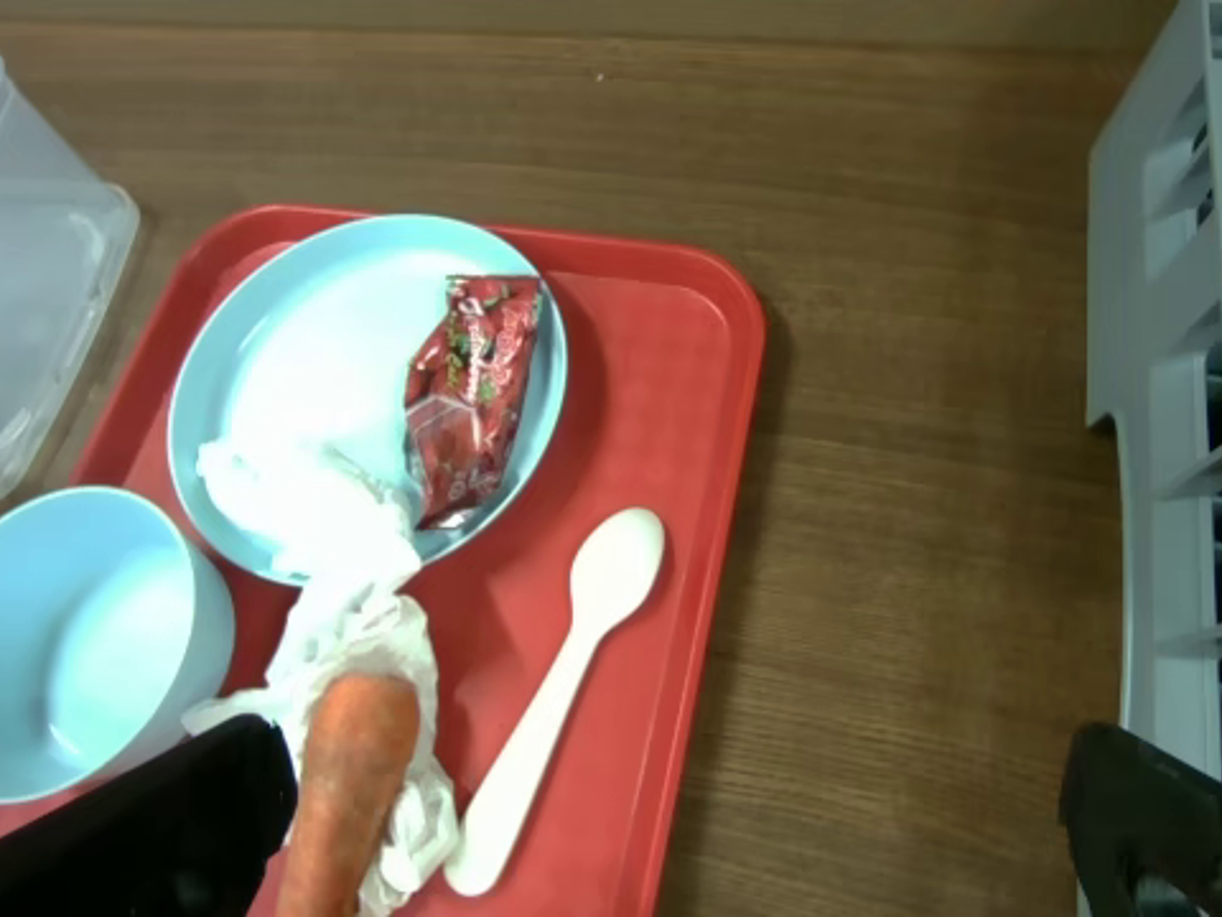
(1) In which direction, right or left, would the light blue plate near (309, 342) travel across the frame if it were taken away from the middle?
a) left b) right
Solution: a)
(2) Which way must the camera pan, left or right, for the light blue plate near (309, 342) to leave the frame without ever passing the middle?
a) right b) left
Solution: a)
